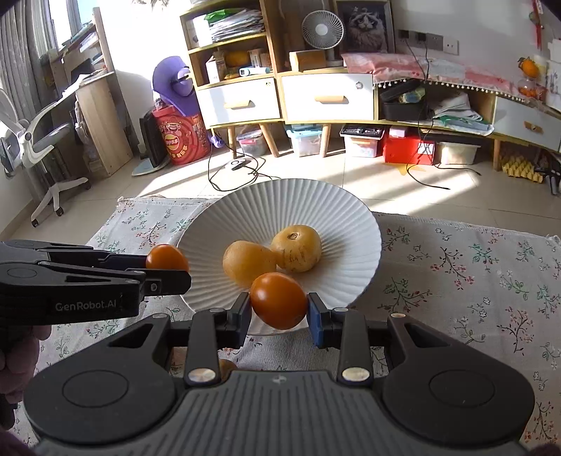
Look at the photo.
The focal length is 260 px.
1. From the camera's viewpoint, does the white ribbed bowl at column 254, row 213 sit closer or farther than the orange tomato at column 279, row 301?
farther
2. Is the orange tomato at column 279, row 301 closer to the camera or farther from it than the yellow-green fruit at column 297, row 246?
closer
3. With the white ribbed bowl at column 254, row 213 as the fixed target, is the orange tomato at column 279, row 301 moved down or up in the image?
up
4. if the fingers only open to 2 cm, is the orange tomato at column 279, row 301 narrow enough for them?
no
